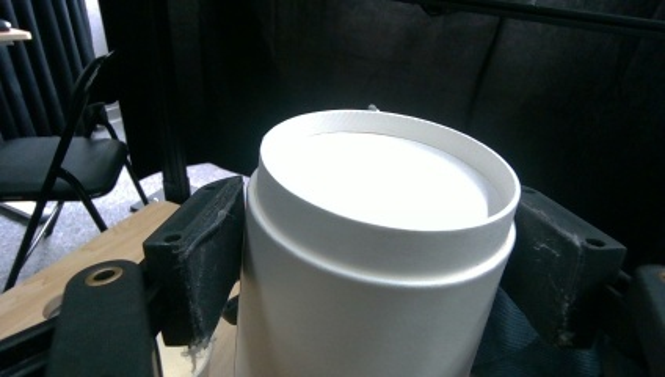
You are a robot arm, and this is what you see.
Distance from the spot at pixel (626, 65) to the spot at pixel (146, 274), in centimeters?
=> 124.9 cm.
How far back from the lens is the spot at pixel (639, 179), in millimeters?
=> 1020 mm.
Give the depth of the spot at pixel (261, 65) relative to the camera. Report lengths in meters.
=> 1.315 m.
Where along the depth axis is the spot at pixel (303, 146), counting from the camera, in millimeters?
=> 96 mm.
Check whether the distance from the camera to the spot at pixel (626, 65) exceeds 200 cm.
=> No.
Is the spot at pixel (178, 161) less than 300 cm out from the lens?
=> Yes.
